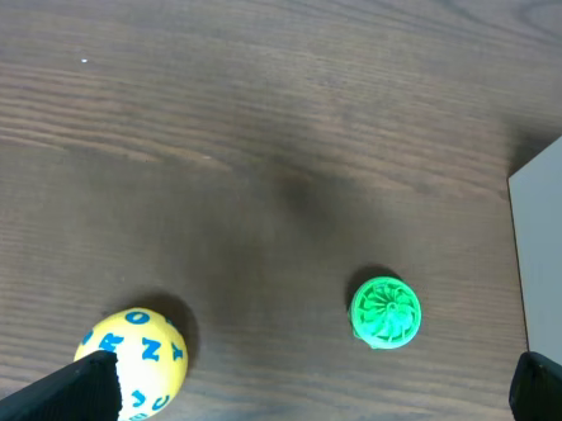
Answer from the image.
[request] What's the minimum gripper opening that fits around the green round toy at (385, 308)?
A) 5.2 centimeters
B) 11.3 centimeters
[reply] A) 5.2 centimeters
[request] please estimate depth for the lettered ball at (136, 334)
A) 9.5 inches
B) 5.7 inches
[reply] A) 9.5 inches
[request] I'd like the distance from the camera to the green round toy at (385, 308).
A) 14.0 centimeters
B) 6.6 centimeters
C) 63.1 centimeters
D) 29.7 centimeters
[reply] D) 29.7 centimeters
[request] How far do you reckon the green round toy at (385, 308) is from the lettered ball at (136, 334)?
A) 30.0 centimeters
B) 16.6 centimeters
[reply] B) 16.6 centimeters
